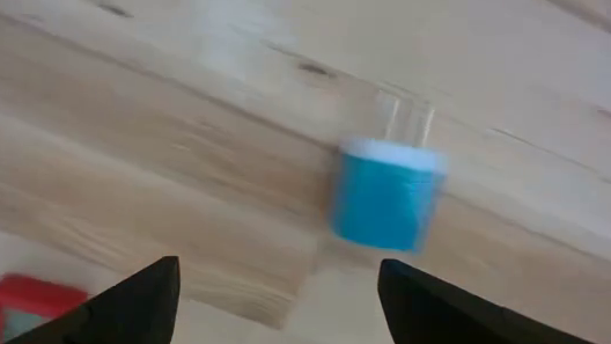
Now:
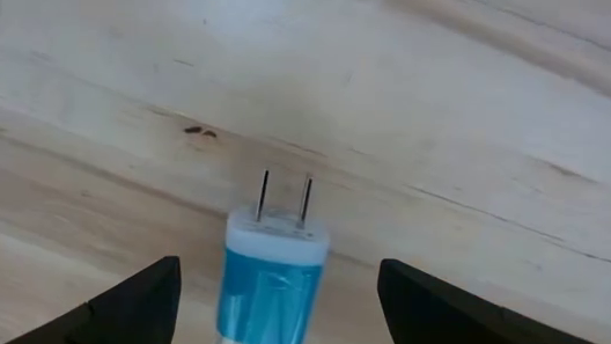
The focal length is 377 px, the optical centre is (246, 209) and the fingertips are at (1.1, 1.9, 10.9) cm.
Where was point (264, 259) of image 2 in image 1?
[388, 164]
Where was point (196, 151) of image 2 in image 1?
[311, 87]
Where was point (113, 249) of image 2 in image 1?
[228, 178]
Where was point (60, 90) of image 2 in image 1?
[195, 26]
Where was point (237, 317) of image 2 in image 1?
[362, 217]
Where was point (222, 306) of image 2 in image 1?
[346, 209]
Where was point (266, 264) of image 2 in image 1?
[390, 168]
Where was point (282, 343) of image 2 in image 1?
[406, 240]
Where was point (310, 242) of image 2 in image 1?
[424, 153]
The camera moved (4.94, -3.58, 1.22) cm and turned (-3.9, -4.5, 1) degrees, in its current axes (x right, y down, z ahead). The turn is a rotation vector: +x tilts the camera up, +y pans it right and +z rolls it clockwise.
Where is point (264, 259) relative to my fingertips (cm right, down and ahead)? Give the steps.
Match in image 1: (388, 164)
Lens distortion: small
Without the rotation = (388, 164) rotated by (3.9, 4.5, -1) degrees = (424, 133)
Disparity in x = 424 − 264 = 160 px
Pixels from centre = 424 − 246 = 178 px
Depth = (focal length × move right − pixels from centre × move ahead) / disparity = (377 × 4.94 − 178 × 1.22) / 160 = (1862.38 − 217.16) / 160 = 1645.22 / 160 = 10.3 cm
Right of the camera = (x − centre x) × depth / focal length = (264 − 246) × 10.3 / 377 = 0.5 cm
Down from the camera = (y − centre y) × depth / focal length = (259 − 209) × 10.3 / 377 = 1.4 cm
Offset = (right, down, depth) − fingertips = (0.5, 1.4, 10.3) − (1.1, 1.9, 10.9) = (-0.6, -0.5, -0.6) cm
Is that point where the fingertips would close? yes
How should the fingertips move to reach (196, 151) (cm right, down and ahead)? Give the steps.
Match in image 1: (311, 87)
Lens distortion: small
Without the rotation = (311, 87) rotated by (3.9, 4.5, -1) degrees = (342, 54)
Disparity in x = 342 − 196 = 146 px
Pixels from centre = 342 − 246 = 96 px
Depth = (focal length × move right − pixels from centre × move ahead) / disparity = (377 × 4.94 − 96 × 1.22) / 146 = (1862.38 − 117.12) / 146 = 1745.26 / 146 = 12.0 cm
Right of the camera = (x − centre x) × depth / focal length = (196 − 246) × 12.0 / 377 = -1.6 cm
Down from the camera = (y − centre y) × depth / focal length = (151 − 209) × 12.0 / 377 = -1.8 cm
Offset = (right, down, depth) − fingertips = (-1.6, -1.8, 12.0) − (1.1, 1.9, 10.9) = (-2.7, -3.7, 1.1) cm
Is that point where the fingertips would close? no
